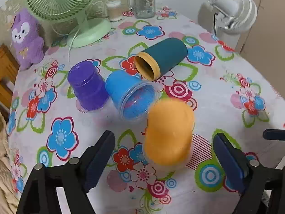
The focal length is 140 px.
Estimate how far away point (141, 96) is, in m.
0.258
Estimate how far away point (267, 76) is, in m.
1.024
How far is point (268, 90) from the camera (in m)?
0.285
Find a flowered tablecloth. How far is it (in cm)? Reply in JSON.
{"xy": [229, 108], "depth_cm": 25.7}
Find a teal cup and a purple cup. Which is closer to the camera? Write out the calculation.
Teal cup: at (162, 58), depth ≈ 26.2 cm
Purple cup: at (86, 85), depth ≈ 19.9 cm
Compare the depths: 19.9 < 26.2
Closer: purple cup
